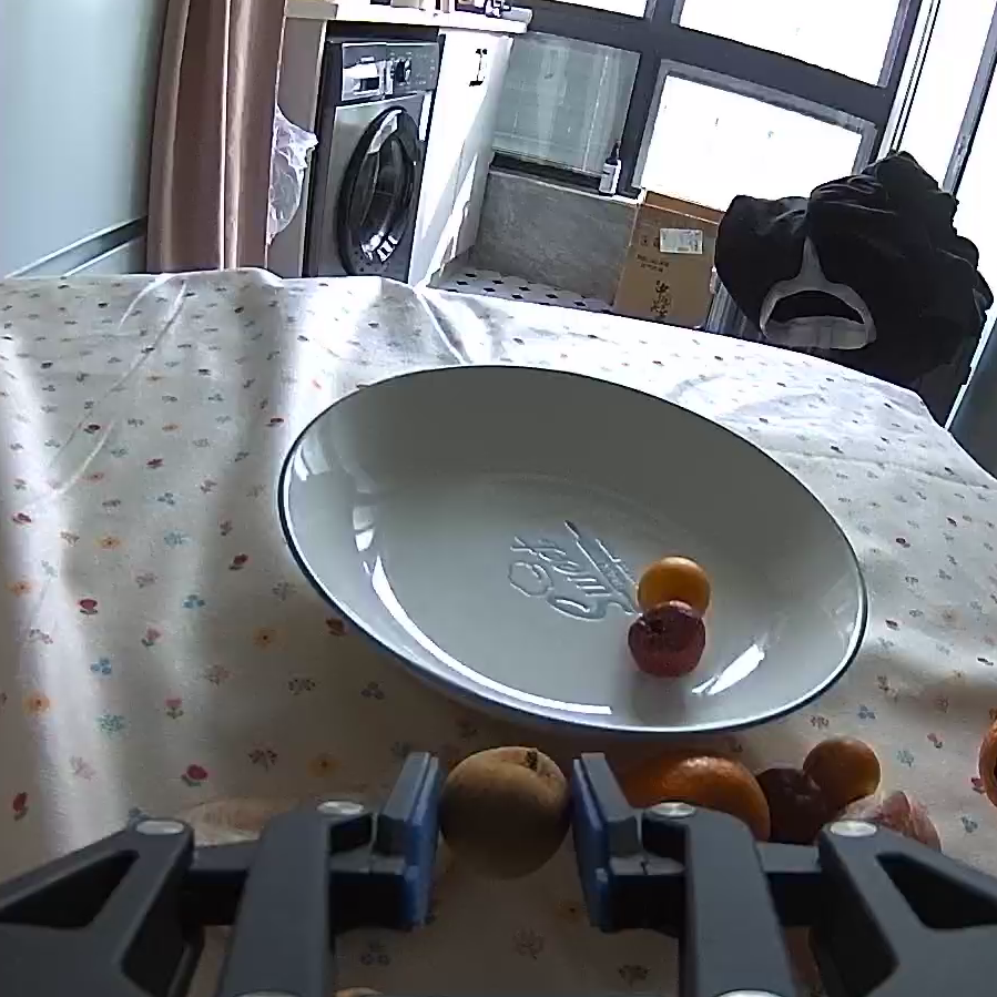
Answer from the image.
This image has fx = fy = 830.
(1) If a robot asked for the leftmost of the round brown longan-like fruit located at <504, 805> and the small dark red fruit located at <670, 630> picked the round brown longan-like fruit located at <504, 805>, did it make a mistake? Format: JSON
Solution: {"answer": "no"}
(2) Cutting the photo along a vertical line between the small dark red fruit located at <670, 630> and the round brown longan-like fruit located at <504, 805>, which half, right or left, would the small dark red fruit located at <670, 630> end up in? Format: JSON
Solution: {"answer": "right"}
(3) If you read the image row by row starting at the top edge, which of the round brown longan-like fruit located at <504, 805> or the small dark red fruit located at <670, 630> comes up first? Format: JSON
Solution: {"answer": "the small dark red fruit"}
